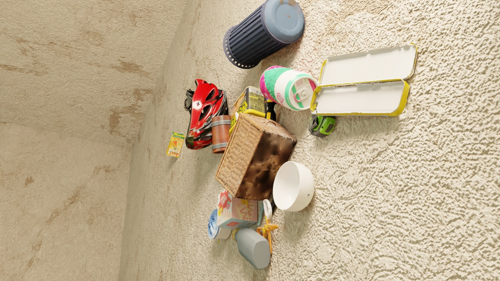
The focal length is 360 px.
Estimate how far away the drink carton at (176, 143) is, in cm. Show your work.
Edge pixels: (179, 133), (172, 156)
Real span ≈ 12.3 cm
Span in the image = √((179 − 172)² + (156 − 133)²) = 24 px
Depth = focal length × real span / span in the image = 360 × 12.3 / 24 = 184.5 cm
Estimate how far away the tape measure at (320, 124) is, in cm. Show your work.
Edge pixels: (308, 125), (335, 125)
Real span ≈ 5.5 cm
Span in the image = 335 − 308 = 27 px
Depth = focal length × real span / span in the image = 360 × 5.5 / 27 = 73.3 cm
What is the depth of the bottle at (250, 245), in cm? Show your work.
Edge pixels: (236, 232), (269, 262)
Real span ≈ 11.1 cm
Span in the image = √((269 − 236)² + (262 − 232)²) = 45 px
Depth = focal length × real span / span in the image = 360 × 11.1 / 45 = 88.8 cm
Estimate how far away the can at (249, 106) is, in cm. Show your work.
Edge pixels: (258, 89), (229, 134)
Real span ≈ 15.7 cm
Span in the image = √((258 − 229)² + (134 − 89)²) = 54 px
Depth = focal length × real span / span in the image = 360 × 15.7 / 54 = 104.7 cm
